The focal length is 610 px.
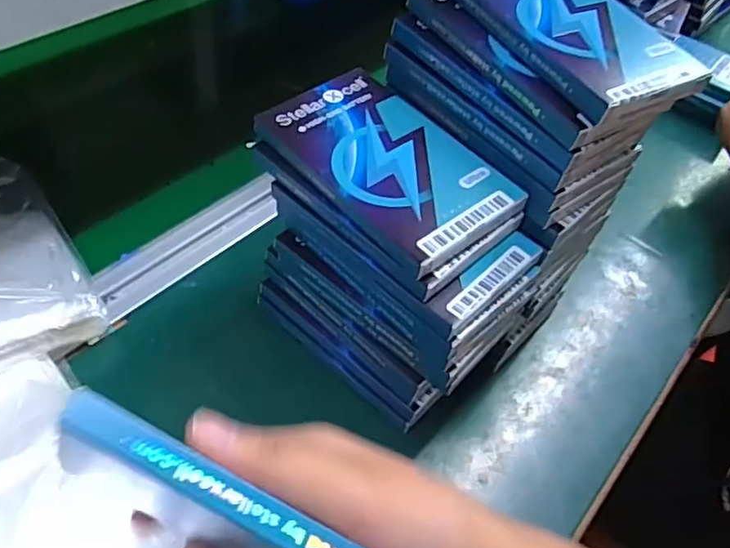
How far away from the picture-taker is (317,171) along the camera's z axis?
1.041 feet

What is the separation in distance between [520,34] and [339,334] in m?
0.197

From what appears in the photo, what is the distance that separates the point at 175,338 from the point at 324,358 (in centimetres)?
9.8

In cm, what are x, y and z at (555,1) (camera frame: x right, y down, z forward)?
(10.2, -14.5, 32.7)

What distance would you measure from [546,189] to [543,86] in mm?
51

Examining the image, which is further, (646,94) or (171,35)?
(171,35)

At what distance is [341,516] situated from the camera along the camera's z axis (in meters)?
0.203

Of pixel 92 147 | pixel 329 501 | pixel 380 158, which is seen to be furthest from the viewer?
pixel 92 147

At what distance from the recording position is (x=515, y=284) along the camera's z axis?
329 mm

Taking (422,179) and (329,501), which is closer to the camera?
(329,501)

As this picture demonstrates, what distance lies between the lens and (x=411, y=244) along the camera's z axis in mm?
291

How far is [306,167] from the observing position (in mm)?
321

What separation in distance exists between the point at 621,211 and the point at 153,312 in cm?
43.0

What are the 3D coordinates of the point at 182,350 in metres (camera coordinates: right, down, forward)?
(-0.119, 0.050, 0.398)

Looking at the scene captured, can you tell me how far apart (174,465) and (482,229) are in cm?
18.5

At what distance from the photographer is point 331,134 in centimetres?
33.1

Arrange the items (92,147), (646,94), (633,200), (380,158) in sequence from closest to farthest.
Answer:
(646,94)
(380,158)
(633,200)
(92,147)

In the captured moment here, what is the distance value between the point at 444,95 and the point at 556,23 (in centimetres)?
6.7

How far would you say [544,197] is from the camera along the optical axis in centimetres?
31.7

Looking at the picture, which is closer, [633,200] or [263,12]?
[633,200]

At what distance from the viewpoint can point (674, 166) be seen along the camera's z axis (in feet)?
1.949

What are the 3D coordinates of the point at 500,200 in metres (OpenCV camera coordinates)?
(0.068, -0.037, 0.310)

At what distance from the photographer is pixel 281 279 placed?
40.0cm
